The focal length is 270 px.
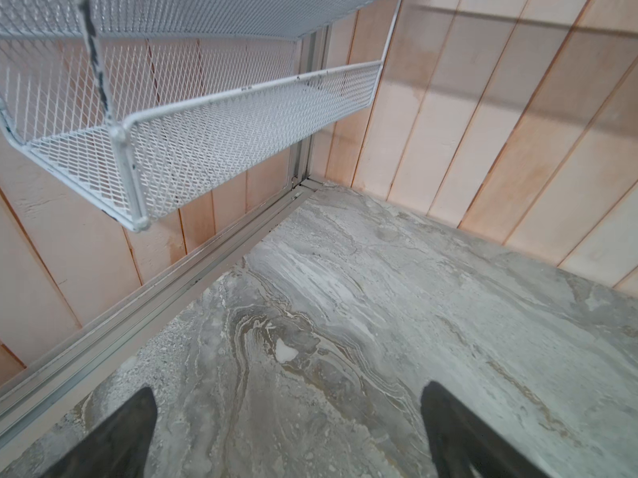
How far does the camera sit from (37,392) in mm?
179

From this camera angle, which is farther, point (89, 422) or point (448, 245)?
point (448, 245)

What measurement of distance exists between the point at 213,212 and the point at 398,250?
0.792ft

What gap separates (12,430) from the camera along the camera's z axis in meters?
0.159

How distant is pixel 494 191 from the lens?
0.409 metres

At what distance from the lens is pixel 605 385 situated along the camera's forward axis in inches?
10.33

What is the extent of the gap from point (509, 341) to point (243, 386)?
0.255 metres

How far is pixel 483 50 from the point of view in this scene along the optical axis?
34.8cm

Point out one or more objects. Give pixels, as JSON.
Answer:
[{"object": "white wire rack", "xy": [204, 124]}]

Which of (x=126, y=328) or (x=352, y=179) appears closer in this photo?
(x=126, y=328)

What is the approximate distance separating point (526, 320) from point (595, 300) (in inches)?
4.35

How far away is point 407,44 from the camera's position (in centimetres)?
37.5

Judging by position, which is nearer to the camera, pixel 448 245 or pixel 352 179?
pixel 448 245

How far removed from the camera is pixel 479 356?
0.261 meters

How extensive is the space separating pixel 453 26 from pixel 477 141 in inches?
5.40

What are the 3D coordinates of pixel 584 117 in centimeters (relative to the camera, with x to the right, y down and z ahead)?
(29.9, -13.0, 34.0)

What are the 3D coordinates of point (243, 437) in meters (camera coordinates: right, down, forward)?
(-0.053, 0.129, 0.179)

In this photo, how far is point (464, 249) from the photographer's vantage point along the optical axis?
0.382 meters
